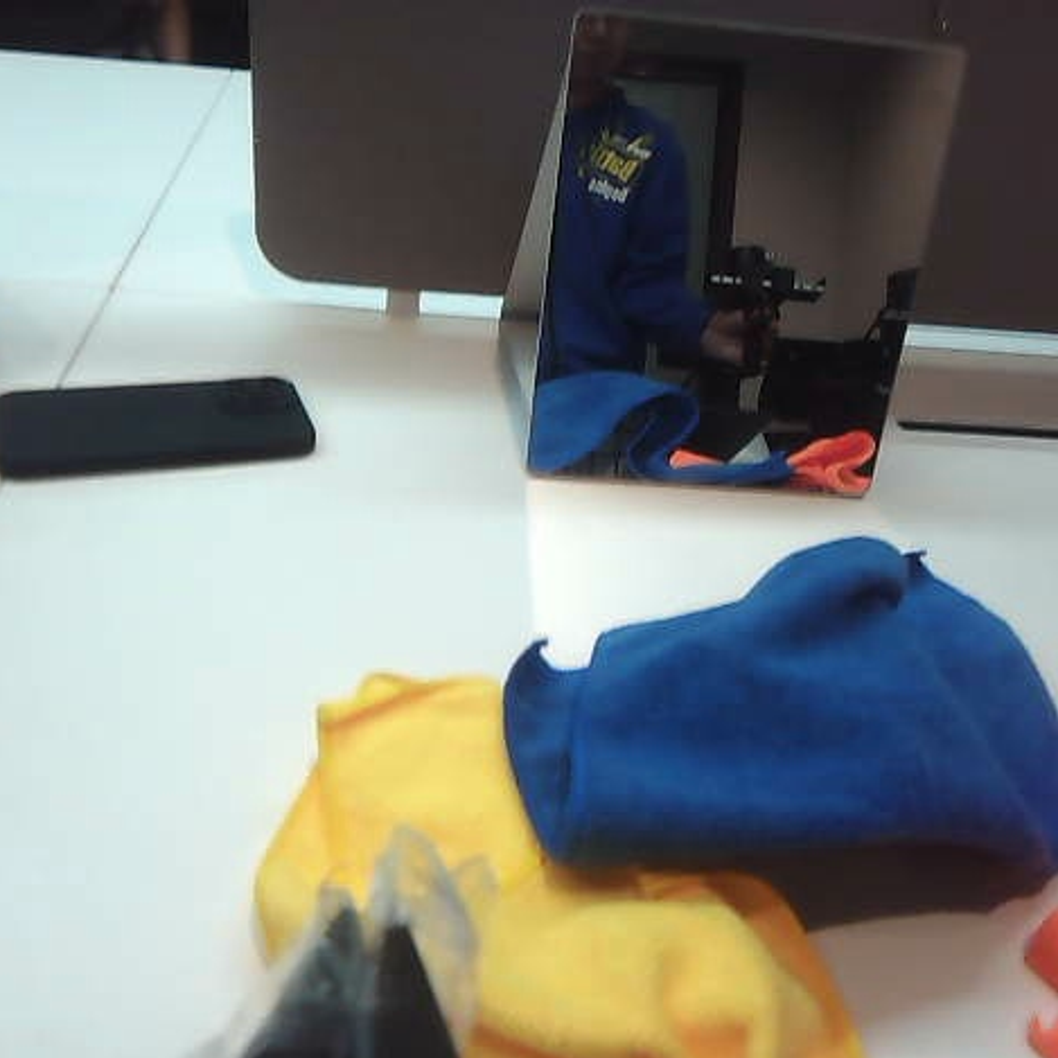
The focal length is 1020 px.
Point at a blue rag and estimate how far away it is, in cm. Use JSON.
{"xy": [840, 734], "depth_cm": 32.2}
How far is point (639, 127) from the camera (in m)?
0.512
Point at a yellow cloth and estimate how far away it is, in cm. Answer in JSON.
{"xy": [623, 975], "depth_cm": 26.2}
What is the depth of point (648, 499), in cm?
55.6
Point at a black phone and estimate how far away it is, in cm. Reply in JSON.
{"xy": [68, 429], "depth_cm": 53.7}
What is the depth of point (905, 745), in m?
0.318
